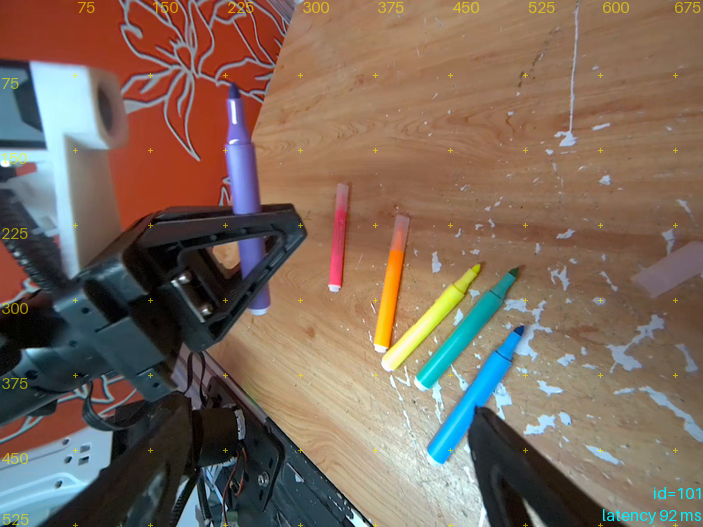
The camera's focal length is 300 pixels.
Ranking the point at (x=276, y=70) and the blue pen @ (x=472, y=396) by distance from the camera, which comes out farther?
the point at (x=276, y=70)
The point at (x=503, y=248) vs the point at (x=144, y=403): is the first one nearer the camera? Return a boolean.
true
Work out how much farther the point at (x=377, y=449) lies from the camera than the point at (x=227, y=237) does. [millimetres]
124 millimeters
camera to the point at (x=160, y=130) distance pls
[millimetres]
536 millimeters
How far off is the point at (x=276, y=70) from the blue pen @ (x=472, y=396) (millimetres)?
680 millimeters
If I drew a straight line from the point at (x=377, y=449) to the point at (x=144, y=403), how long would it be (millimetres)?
261 millimeters
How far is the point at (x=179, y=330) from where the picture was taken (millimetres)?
154 millimeters
